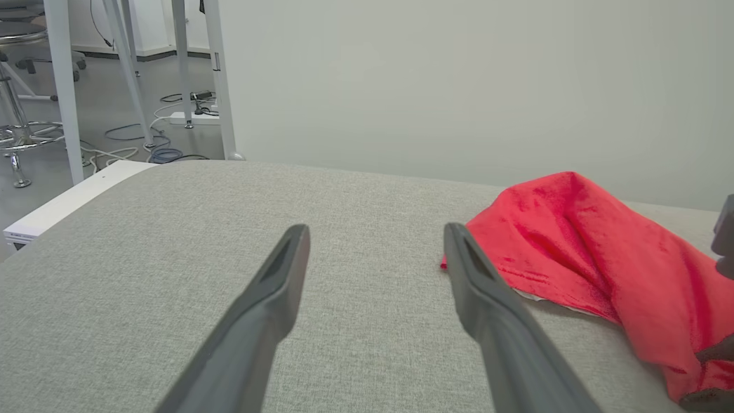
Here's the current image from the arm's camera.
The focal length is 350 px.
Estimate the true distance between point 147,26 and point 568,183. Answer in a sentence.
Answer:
I get 338.9 cm.
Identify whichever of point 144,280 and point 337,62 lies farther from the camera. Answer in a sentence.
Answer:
Point 337,62 lies farther out.
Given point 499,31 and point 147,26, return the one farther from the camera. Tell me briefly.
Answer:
Looks like point 147,26.
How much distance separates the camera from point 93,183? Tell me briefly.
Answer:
77.5 cm.
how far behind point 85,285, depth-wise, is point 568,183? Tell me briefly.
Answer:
Around 9.3 cm, I think.
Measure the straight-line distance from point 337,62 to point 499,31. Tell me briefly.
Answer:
Around 29.1 cm.
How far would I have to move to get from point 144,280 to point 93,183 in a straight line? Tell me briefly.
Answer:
Just about 68.2 cm.
